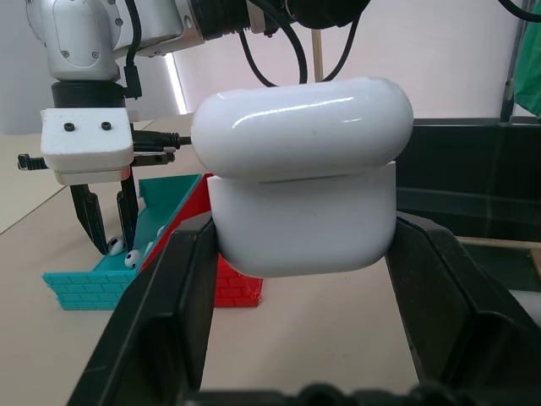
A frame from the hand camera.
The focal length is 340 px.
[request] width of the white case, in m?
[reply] approx. 0.047 meters
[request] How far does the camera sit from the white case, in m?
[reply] approx. 0.076 meters
